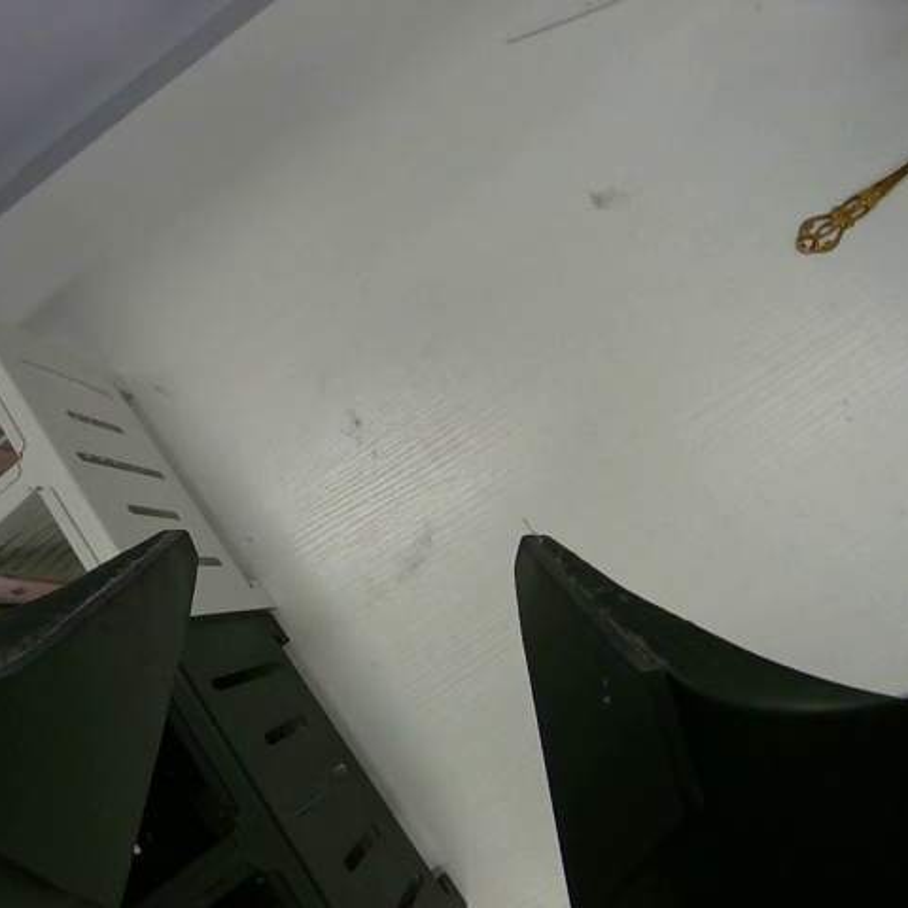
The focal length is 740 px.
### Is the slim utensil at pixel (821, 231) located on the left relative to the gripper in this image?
no

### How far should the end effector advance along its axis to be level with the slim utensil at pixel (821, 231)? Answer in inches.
10 in more.

